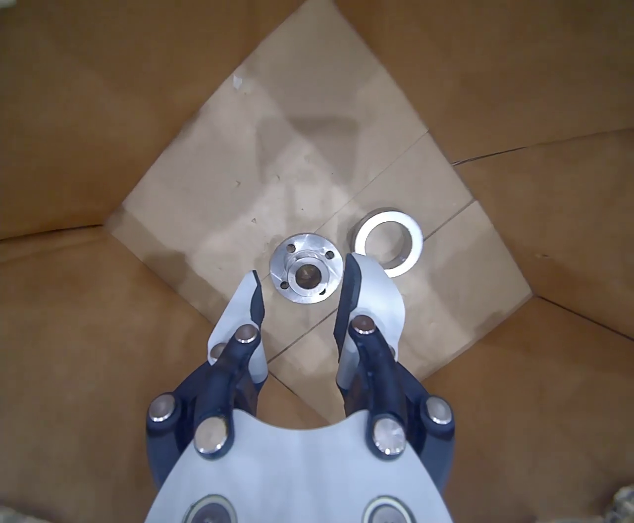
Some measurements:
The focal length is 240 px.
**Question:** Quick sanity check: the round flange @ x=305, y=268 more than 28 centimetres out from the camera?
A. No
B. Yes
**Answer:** A. No

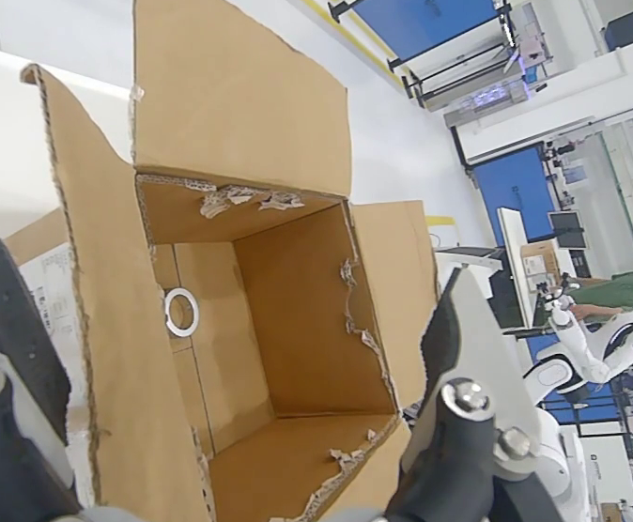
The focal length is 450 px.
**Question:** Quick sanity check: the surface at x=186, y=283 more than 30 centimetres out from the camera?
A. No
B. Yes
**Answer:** B. Yes

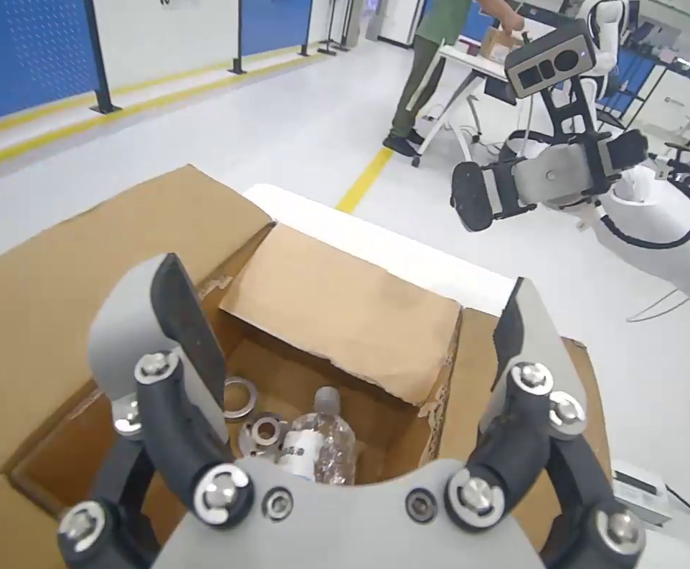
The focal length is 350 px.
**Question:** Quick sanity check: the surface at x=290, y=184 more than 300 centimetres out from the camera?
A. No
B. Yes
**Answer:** A. No

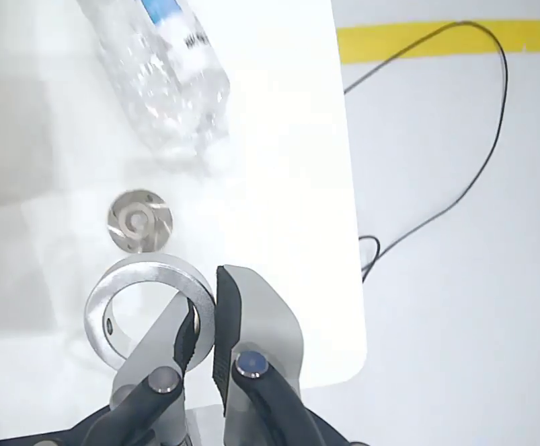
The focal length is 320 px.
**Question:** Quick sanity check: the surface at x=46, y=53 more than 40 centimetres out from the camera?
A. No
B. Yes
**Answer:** A. No

